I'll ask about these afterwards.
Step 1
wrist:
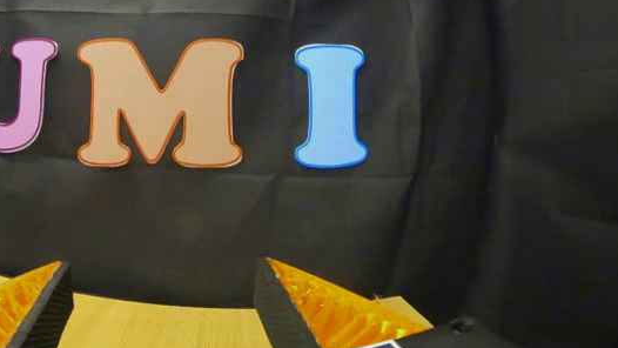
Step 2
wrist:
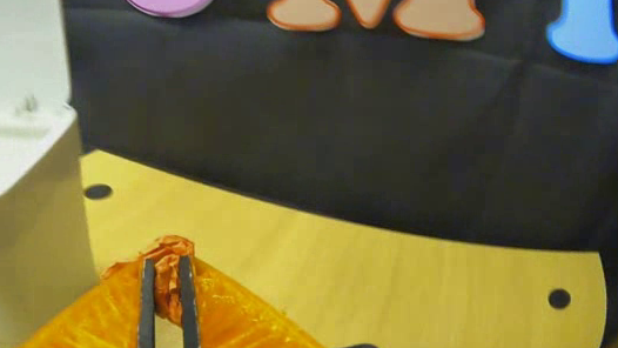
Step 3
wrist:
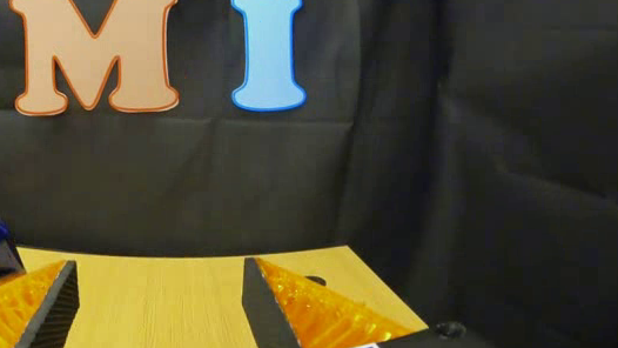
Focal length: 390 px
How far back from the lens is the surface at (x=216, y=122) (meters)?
0.728m.
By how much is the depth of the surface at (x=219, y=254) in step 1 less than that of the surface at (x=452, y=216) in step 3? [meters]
0.139m.
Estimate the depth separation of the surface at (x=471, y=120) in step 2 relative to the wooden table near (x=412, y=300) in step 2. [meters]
0.093m.
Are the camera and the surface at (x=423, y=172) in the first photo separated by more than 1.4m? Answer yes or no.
No.
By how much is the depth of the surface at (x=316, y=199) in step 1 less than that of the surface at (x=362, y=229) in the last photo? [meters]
0.131m.
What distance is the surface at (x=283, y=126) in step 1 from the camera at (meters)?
0.761m.
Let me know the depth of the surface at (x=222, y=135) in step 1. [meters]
0.728m.
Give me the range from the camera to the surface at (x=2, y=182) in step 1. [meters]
0.627m.
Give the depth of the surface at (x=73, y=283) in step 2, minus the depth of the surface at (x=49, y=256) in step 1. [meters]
-0.372m.
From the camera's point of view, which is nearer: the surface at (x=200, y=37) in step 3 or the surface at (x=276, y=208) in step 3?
The surface at (x=200, y=37) in step 3.
